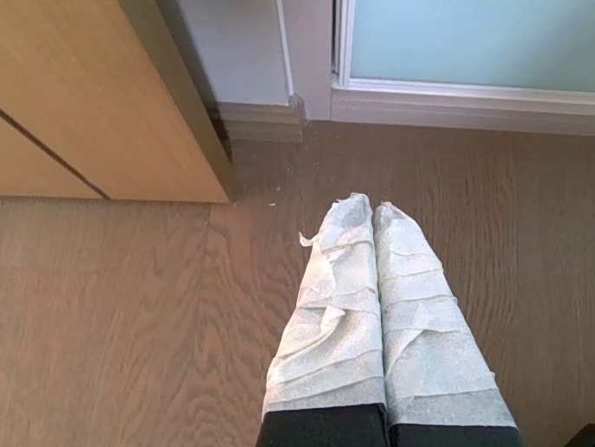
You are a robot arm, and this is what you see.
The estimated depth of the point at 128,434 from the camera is 0.68 m.
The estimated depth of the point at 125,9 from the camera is 0.34 m.
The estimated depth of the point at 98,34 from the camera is 0.36 m.
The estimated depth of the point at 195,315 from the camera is 0.71 m.
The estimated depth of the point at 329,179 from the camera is 0.76 m.
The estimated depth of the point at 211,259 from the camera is 0.73 m.
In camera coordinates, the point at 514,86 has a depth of 0.68 m.
